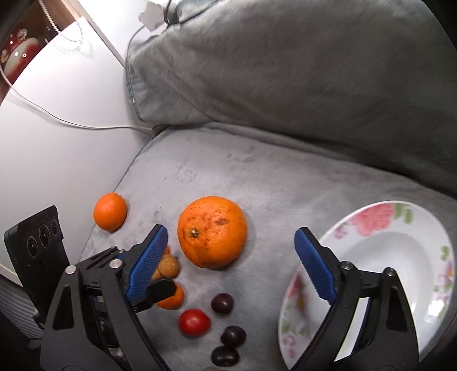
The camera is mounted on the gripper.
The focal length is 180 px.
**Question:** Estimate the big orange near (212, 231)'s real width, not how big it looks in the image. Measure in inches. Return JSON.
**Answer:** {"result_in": 2.6}

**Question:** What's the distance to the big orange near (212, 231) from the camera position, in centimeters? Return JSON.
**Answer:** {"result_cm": 14.3}

